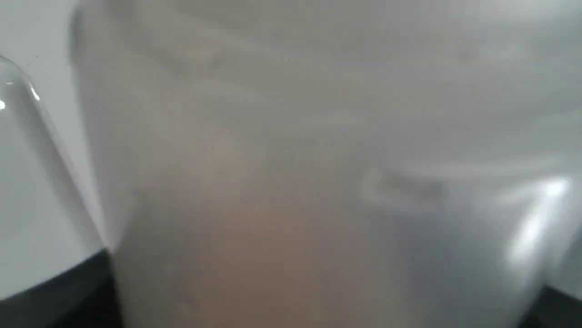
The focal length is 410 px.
1. Judging from the image, how far is the point at (x=37, y=210) from the point at (x=35, y=23) in inches? A rough figure will do. Just the number.
6
2. Along the viewing direction, how far away is the point at (x=71, y=101) in inches? A rough figure will do. Just the number.
13
3. Find the depth of the point at (x=78, y=196). (in inches) A rough figure will do. Just the number.
13
4. Let me know whether the point at (x=35, y=23) is farther from the camera than 6 inches. (yes/no)
Yes
5. Does the point at (x=33, y=84) sit beyond the 5 inches mark from the camera? (yes/no)
Yes
